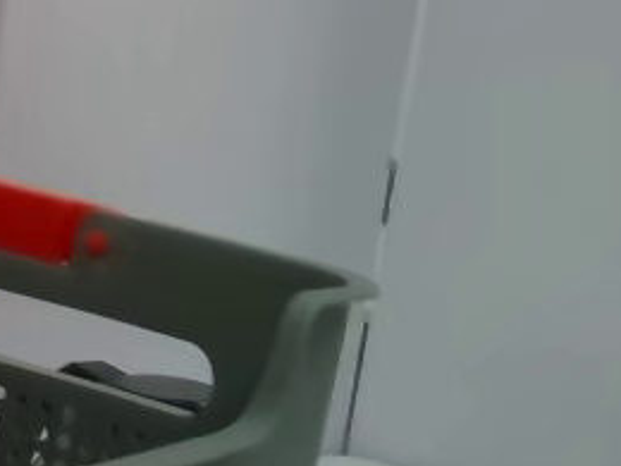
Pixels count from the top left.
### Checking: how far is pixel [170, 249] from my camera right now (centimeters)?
Approximately 51.0 centimeters.

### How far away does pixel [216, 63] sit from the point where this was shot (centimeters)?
I'd estimate 81.4 centimeters.

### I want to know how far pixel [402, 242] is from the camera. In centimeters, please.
Roughly 100.2 centimeters from the viewpoint.

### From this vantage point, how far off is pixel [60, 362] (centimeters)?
Close to 79.2 centimeters.

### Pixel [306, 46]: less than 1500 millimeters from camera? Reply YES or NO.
YES

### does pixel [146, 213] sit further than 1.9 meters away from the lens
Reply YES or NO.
NO

